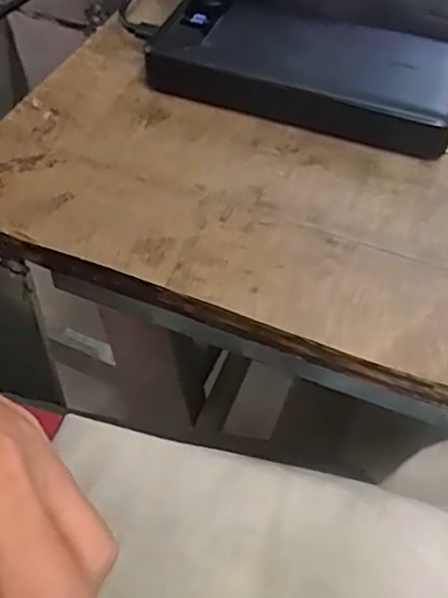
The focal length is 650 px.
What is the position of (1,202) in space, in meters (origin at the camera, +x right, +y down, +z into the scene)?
(-0.097, -0.042, 0.280)

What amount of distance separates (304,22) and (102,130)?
12.5 cm

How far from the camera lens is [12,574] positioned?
0.171 m

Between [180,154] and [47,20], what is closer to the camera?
[180,154]

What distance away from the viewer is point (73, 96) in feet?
1.075

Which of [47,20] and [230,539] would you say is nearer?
[230,539]

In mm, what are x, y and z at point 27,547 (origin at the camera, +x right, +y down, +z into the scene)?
(-51, 64, 173)

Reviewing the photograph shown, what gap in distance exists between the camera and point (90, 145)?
0.987 ft

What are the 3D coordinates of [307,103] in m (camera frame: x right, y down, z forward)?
(0.040, -0.093, 0.303)

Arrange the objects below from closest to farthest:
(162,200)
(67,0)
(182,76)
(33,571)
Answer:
1. (33,571)
2. (162,200)
3. (182,76)
4. (67,0)

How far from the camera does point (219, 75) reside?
310 mm

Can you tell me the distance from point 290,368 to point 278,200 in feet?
0.252

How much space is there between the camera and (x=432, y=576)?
222 millimetres

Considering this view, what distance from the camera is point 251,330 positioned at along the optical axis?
252 millimetres

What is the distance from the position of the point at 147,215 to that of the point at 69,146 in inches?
2.28

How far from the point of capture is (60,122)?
0.314 m

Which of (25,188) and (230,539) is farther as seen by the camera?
(25,188)

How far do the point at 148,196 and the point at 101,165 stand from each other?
2.9cm

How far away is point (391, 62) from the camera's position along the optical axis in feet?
1.023

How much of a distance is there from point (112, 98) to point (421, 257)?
174mm

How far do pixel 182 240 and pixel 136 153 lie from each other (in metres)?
0.057

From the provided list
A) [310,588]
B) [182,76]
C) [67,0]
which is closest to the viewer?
[310,588]

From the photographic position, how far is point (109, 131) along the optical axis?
1.016ft
